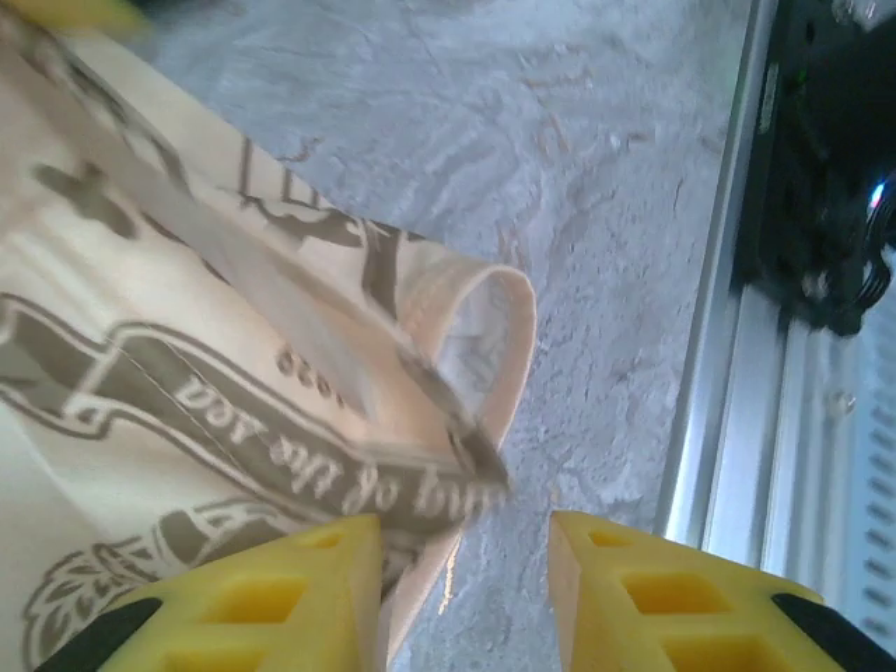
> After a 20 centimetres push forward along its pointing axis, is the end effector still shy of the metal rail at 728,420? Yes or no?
No.
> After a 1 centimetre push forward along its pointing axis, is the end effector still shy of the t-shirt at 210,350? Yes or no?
Yes.
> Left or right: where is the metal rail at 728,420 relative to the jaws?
Right.
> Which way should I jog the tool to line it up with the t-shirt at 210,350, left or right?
Left.
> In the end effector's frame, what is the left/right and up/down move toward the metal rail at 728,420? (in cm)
9.9 centimetres right / 4.4 centimetres down.
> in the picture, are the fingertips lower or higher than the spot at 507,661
Higher.
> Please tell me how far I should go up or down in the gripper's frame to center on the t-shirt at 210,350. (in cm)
2.6 centimetres up.
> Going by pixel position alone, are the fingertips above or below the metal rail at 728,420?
Below.
